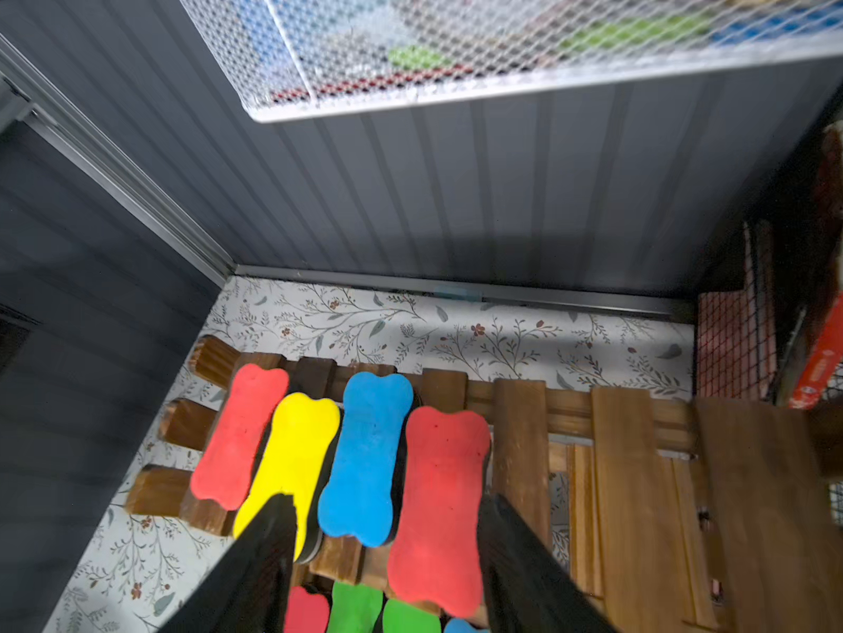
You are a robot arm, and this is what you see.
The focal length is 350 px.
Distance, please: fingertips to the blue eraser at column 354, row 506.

approx. 7.0 centimetres

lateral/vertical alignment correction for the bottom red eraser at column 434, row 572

right: 1.7 centimetres, down: 5.6 centimetres

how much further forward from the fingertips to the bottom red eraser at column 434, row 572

approx. 1.7 centimetres

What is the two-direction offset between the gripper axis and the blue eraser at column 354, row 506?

left: 1.6 centimetres, down: 5.4 centimetres

